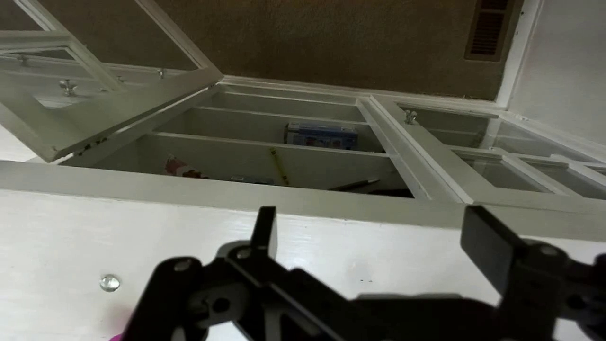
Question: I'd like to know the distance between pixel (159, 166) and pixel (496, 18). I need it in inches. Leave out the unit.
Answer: 49.9

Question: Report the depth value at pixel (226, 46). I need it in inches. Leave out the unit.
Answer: 52.1

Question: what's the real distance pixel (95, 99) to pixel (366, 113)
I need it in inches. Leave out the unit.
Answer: 27.7

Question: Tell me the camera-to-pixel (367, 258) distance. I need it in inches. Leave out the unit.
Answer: 14.0

